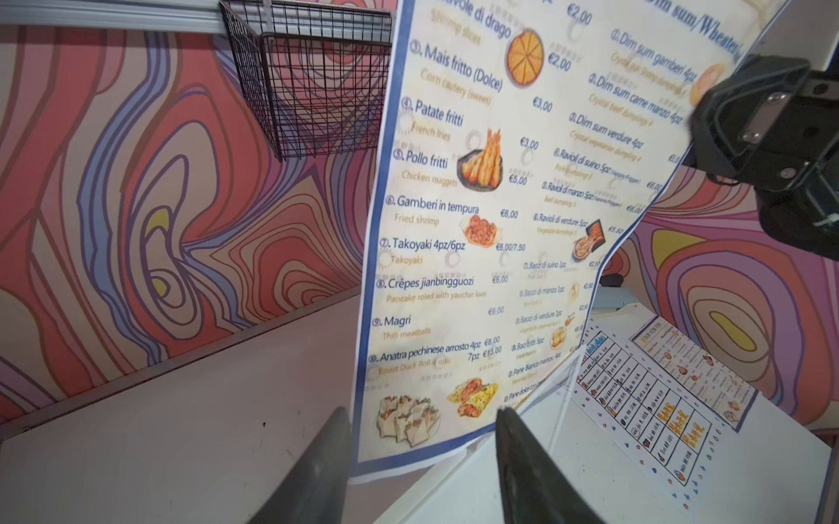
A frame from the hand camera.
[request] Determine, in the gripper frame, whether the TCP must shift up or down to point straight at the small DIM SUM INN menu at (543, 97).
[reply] Up
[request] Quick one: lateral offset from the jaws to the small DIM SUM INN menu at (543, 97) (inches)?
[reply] Right by 2.2 inches
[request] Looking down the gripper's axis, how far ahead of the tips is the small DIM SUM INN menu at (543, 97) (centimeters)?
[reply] Approximately 8.9 centimeters
